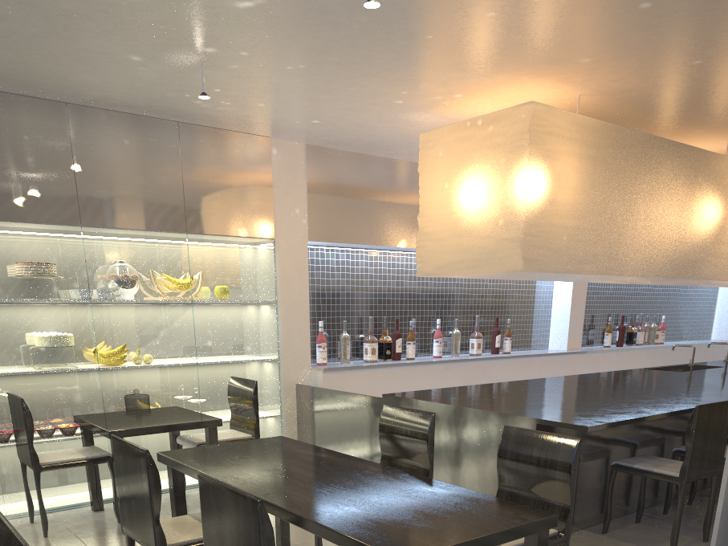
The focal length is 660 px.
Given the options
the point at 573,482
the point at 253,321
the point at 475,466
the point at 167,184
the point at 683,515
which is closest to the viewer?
the point at 573,482

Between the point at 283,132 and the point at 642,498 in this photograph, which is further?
the point at 283,132

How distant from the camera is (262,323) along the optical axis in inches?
103

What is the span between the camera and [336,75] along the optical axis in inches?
79.9

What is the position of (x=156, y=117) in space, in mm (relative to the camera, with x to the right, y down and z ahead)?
(-663, -457, 2439)

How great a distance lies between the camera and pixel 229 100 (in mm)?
2257

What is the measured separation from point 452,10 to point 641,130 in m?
1.24

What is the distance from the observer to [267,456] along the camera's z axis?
4.98ft

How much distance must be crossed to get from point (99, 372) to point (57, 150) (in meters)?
0.65

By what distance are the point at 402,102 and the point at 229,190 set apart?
2.27ft

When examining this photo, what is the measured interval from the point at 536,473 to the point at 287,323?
5.11 ft

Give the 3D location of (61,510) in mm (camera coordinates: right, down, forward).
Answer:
(-1027, 756, 2112)

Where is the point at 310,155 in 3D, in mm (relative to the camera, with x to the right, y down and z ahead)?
(-200, -404, 2804)

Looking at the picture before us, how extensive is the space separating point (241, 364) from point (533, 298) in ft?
6.17

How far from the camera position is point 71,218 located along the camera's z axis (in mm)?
2244

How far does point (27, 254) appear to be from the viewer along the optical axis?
2.15 metres

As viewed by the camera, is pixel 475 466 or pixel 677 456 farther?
pixel 677 456

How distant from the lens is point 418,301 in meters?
3.30

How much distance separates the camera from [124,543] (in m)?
1.78

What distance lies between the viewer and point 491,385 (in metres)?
2.55

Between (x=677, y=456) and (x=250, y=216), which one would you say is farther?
(x=250, y=216)

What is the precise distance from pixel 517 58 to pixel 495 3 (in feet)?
1.06

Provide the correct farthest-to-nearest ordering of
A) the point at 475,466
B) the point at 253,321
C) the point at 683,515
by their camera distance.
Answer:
the point at 253,321, the point at 683,515, the point at 475,466
